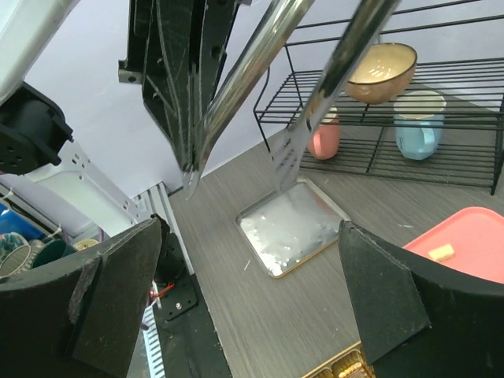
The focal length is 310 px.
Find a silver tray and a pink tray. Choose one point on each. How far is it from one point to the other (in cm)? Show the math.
Silver tray: pixel (293, 224), depth ~ 61.7 cm
Pink tray: pixel (473, 230), depth ~ 48.4 cm
Offset across the image ~ 26.9 cm
Depth offset = 61.7 - 48.4 = 13.3 cm
Straight-line distance = sqrt(offset across the image**2 + depth offset**2) = sqrt(26.9**2 + 13.3**2) = 30.0 cm
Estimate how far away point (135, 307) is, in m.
0.118
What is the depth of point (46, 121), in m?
0.382
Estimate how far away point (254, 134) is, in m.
0.898
